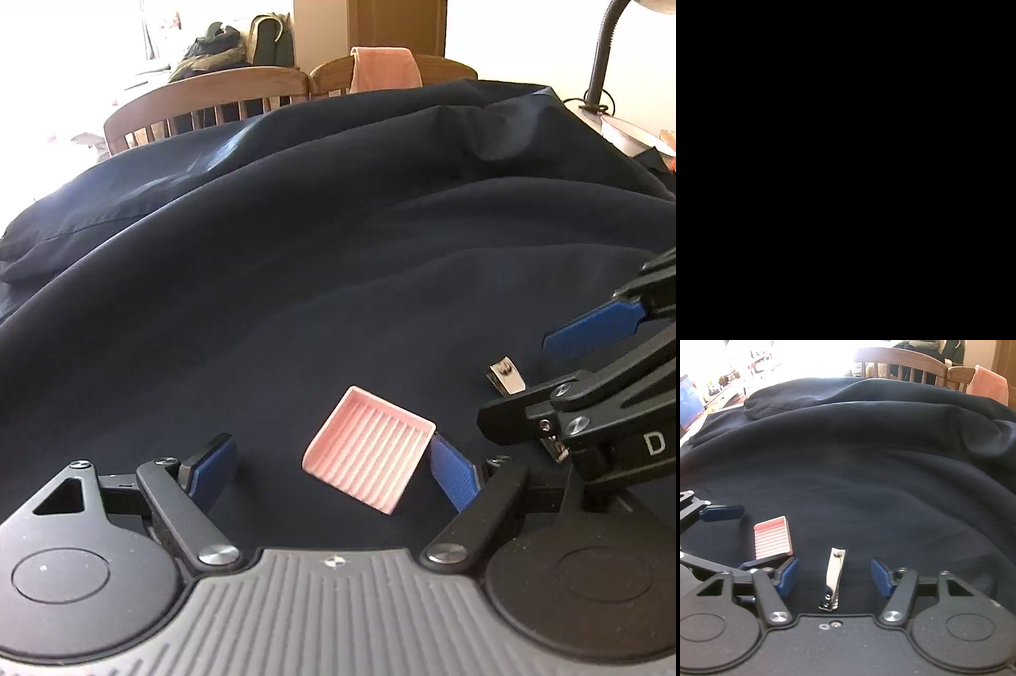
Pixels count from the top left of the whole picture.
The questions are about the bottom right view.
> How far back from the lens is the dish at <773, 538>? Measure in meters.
Approximately 0.184 meters.
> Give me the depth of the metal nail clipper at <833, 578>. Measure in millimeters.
About 160 millimeters from the camera.
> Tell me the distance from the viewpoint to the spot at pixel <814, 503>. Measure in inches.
Close to 8.3 inches.
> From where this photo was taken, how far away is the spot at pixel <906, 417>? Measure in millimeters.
Close to 213 millimeters.
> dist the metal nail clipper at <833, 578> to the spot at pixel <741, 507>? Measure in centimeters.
13.2 centimeters
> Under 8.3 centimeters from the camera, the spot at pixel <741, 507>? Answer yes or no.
No.
